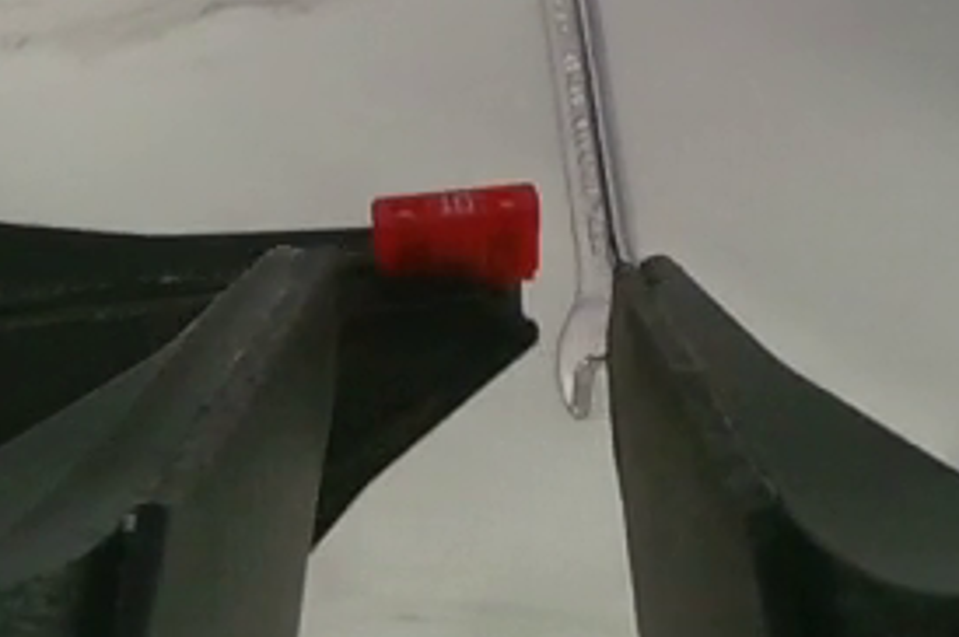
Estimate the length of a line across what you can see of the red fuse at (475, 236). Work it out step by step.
True size ≈ 1.9 cm
Opposite edges: (372, 236), (537, 236)
Apparent size = 537 − 372 = 165 px
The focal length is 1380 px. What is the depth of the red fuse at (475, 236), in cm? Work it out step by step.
Distance from the camera = focal length × true size ÷ apparent size = 1380 × 1.9 ÷ 165 = 15.9 cm
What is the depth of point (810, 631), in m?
0.06
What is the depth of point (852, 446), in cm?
9.1
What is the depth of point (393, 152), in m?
0.40
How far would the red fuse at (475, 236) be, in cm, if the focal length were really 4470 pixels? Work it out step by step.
Distance from the camera = focal length × true size ÷ apparent size = 4470 × 1.9 ÷ 165 = 51.5 cm
